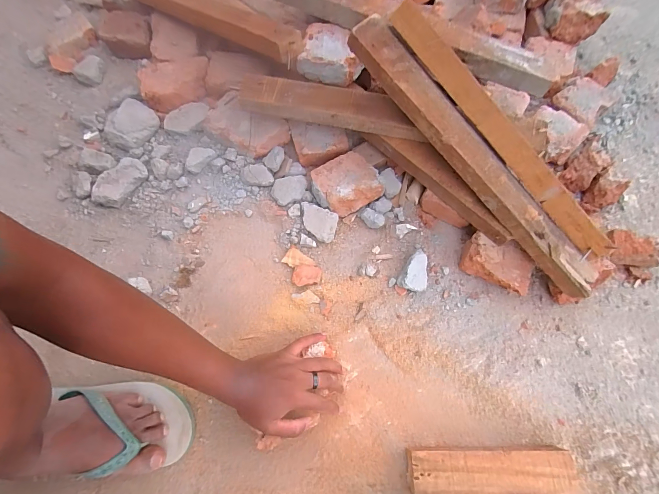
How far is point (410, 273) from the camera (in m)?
0.56
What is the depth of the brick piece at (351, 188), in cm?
62.3
